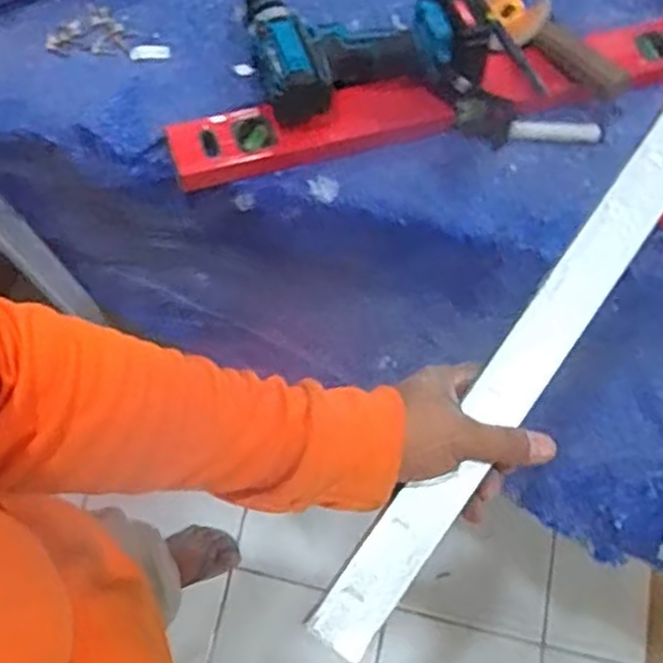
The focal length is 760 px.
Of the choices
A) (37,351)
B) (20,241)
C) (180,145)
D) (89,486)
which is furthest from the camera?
(20,241)

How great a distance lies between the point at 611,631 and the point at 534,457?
1127mm

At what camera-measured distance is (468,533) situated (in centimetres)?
143.0

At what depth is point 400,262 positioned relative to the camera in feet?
2.60

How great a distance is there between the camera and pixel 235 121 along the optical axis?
0.75 meters

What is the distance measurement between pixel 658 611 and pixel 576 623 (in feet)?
0.47

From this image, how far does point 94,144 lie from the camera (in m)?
0.74

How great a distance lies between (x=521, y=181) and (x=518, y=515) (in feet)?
2.73

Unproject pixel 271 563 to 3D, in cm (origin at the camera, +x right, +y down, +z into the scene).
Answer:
(-11.3, 43.4, 138.3)

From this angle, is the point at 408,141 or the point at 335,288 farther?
the point at 335,288

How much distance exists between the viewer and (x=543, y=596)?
141.8 centimetres

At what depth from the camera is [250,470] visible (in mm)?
437

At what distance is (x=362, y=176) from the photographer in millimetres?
766

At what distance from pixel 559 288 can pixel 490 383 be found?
3.01 inches

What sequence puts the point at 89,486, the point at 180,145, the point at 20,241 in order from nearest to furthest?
the point at 89,486
the point at 180,145
the point at 20,241

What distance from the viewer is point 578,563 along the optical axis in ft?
4.62

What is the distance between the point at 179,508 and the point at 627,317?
85.1 cm

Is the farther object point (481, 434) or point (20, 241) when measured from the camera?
point (20, 241)

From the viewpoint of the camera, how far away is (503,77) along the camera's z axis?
809 mm

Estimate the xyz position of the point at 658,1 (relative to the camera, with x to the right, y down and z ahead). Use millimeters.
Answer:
(354, -356, 898)

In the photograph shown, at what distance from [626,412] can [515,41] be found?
411 mm

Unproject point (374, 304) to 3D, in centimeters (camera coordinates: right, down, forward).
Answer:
(4.6, -2.8, 86.1)

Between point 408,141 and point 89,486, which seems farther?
point 408,141
